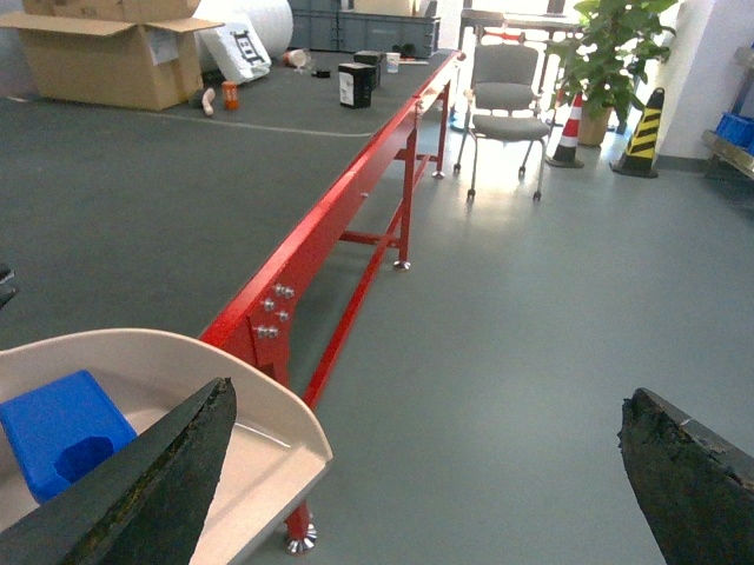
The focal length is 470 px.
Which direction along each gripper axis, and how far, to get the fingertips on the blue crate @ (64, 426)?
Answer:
17.9 cm left, 11.3 cm down and 9.7 cm forward
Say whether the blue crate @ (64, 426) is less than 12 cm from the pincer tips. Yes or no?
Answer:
No
